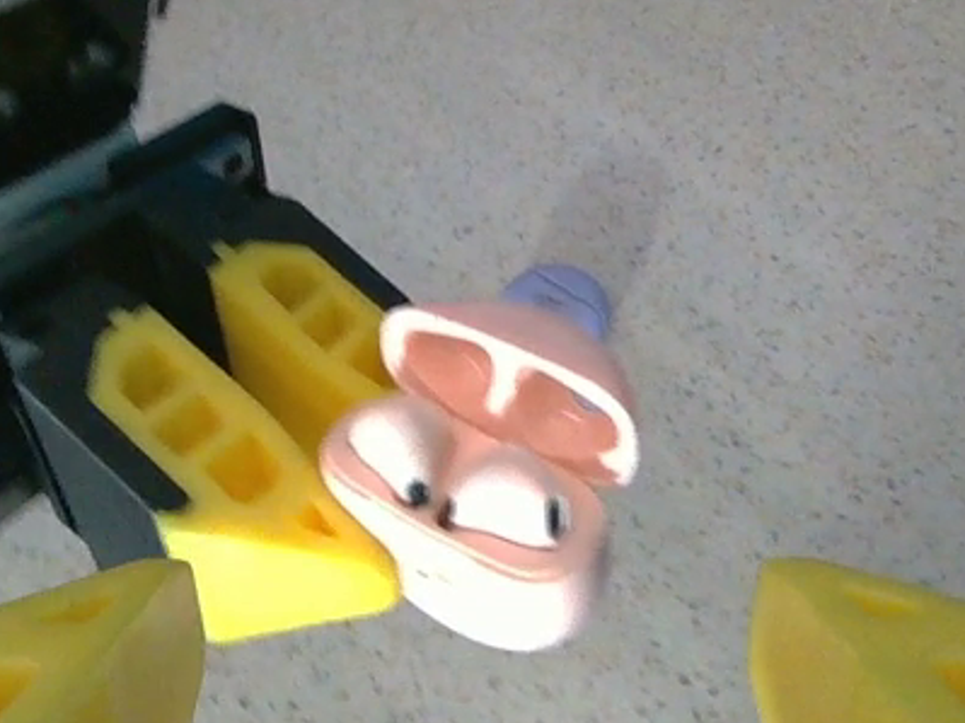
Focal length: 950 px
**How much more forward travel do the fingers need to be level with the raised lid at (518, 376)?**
Counting only the direction the gripper points, the raised lid at (518, 376) is ahead of the jaw tips by 2.2 in.

